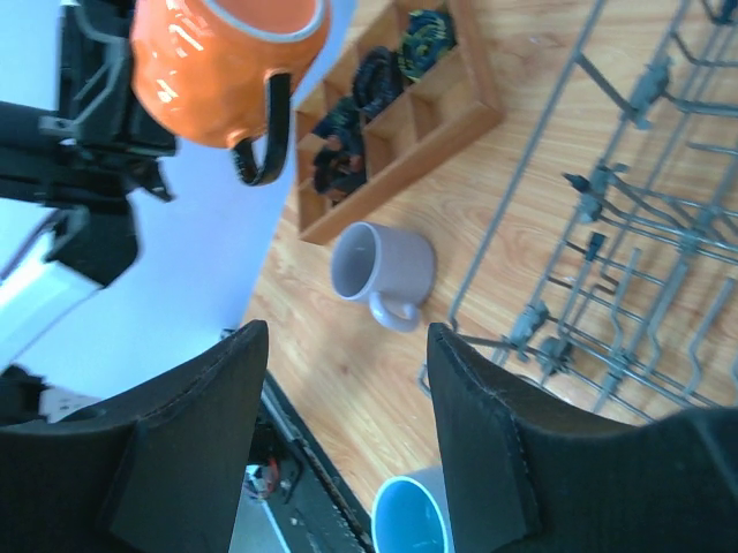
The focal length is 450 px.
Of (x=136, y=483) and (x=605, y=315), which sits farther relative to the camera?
(x=605, y=315)

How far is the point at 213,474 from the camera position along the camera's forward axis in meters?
0.098

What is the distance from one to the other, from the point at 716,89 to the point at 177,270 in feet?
2.721

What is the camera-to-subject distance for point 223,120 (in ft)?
0.747

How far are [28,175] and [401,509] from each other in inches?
16.77

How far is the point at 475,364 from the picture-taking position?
104 millimetres

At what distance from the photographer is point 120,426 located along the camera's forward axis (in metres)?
0.063

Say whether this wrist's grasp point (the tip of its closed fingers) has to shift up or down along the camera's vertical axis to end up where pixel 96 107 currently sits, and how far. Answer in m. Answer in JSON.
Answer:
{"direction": "up", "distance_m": 0.115}

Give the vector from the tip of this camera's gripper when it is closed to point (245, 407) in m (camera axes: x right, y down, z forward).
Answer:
(-0.026, 0.017, -0.028)

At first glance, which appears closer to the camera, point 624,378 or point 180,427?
point 180,427

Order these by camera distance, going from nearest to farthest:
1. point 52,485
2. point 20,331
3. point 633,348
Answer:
point 52,485 < point 633,348 < point 20,331

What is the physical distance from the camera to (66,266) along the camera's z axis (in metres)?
0.385

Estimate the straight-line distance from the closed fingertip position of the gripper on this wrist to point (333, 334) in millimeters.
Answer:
517

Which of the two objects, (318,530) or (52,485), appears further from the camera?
(318,530)

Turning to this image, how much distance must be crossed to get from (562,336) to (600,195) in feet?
0.370

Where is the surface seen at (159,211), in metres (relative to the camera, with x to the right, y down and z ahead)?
(-0.369, -0.112, 0.801)

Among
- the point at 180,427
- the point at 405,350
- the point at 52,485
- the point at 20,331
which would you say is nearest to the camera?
the point at 52,485

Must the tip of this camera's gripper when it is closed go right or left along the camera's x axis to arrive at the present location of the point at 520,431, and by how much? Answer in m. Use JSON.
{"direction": "right", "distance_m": 0.028}

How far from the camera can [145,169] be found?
36.5 cm

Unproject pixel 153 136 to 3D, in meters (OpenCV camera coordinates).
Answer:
(-0.135, -0.088, 0.285)

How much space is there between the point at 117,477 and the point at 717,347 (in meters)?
0.375

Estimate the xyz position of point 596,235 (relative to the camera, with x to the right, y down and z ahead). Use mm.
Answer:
(173, -28, 333)

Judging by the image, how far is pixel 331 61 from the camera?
835mm

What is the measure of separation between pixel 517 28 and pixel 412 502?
51.9cm

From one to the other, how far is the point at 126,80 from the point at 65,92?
82 millimetres

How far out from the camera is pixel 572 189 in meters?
0.417

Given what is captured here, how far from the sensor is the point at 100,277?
403mm
